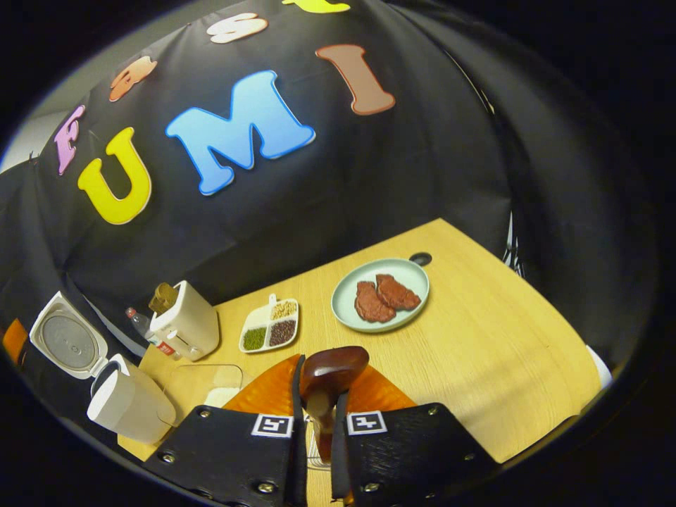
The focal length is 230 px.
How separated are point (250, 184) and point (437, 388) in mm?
605

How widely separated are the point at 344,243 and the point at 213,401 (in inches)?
22.08

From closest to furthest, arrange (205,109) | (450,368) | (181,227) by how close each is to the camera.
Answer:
(450,368) → (205,109) → (181,227)

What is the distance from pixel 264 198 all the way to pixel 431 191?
470mm

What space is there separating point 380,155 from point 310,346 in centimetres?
53.5

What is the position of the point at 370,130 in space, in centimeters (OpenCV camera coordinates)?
(9.0, -35.7, 49.7)

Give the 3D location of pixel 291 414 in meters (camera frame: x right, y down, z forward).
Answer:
(-0.017, 0.075, 0.069)

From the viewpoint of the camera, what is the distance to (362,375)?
0.350 feet

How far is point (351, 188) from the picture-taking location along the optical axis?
22.20 inches

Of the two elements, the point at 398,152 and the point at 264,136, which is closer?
the point at 264,136

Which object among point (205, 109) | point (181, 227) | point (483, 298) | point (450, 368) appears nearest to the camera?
point (450, 368)

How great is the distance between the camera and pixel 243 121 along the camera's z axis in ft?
1.42

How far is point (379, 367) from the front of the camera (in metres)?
0.30

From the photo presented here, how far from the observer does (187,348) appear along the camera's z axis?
1.371ft

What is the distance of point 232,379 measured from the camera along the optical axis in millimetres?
319

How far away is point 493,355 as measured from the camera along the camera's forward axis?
0.742 ft

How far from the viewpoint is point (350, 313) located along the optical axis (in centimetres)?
40.9

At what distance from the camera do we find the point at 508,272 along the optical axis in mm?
332

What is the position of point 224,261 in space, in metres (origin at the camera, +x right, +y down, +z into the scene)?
(-0.326, 0.026, 0.594)

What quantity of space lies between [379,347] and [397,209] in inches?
17.05

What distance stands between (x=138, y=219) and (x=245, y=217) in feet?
1.19

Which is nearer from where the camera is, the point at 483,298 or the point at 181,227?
the point at 483,298

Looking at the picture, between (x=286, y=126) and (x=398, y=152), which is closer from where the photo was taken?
(x=286, y=126)
